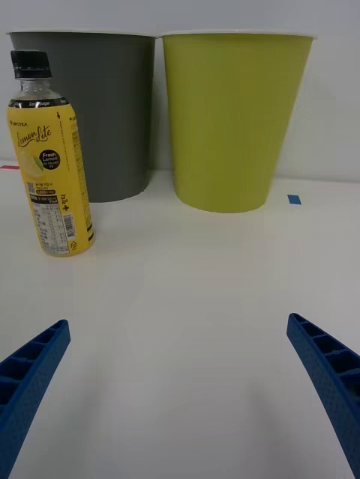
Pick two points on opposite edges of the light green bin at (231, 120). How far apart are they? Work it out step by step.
Physical size ≈ 22.7 cm
Opposite edges: (237, 34), (237, 212)
Size in pixels = 212 - 34 = 178 px
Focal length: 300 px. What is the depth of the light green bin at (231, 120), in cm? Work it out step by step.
Distance = focal length · physical size / size in pixels = 300 · 22.7 / 178 = 38.3 cm
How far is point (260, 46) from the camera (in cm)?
31.7
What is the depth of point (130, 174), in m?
0.471
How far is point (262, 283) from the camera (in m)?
0.316
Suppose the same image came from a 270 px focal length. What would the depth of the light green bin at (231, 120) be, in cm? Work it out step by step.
Distance = focal length · physical size / size in pixels = 270 · 22.7 / 178 = 34.4 cm
